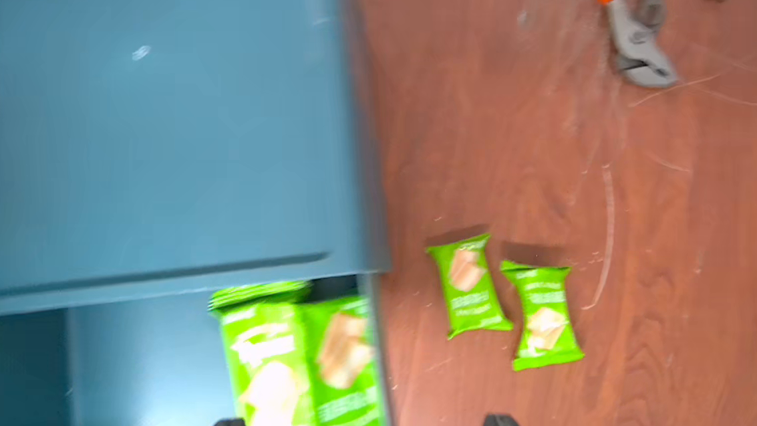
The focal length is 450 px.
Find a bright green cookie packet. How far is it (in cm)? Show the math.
Position in the image: (546, 346)
Opposite edges: (536, 267), (549, 364)
Size in the image = √((549 − 536)² + (364 − 267)²) = 98 px
Physical size ≈ 7.4 cm
Distance from the camera = focal length × physical size ÷ size in the image = 450 × 7.4 ÷ 98 = 34.0 cm
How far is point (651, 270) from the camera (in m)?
0.373
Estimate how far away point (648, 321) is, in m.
0.368
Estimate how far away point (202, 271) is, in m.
0.183
